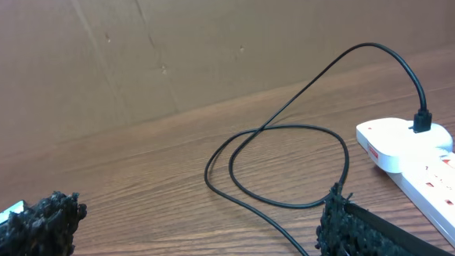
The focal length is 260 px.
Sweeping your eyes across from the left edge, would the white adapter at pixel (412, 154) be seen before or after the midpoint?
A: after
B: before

A

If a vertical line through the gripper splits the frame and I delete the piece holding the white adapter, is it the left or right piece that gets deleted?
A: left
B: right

B

